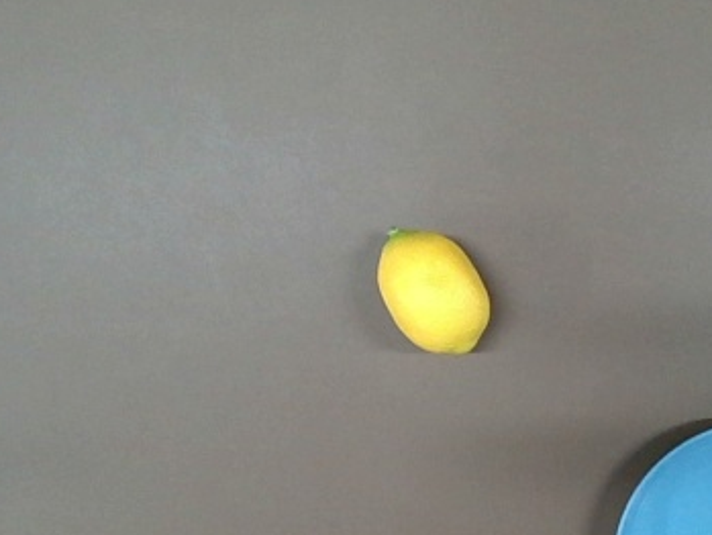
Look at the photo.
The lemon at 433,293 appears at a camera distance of 19.4 inches.
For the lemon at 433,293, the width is 2.5 inches.
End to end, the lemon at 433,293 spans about 3.5 inches.
